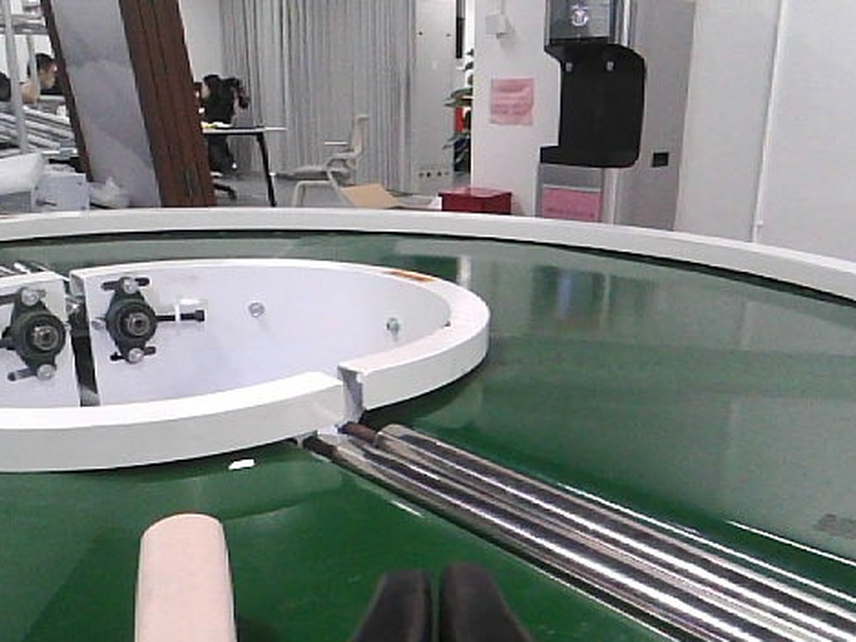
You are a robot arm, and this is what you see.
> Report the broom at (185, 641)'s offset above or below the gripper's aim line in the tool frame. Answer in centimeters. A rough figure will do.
down 13 centimeters
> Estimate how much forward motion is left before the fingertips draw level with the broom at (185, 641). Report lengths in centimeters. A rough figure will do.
18 centimeters
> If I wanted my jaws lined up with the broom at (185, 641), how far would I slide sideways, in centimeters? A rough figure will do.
left 9 centimeters
